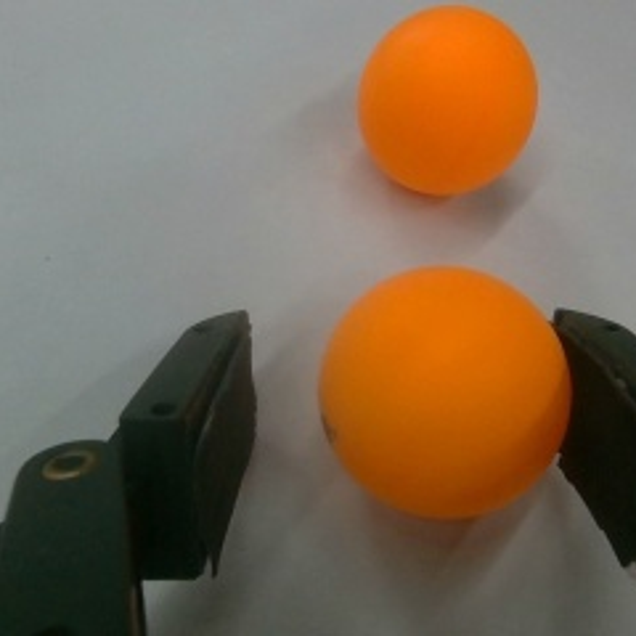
1. Before I do anything, I need to know how wide the orange ball at (443,390) is.
Around 1.3in, I'd say.
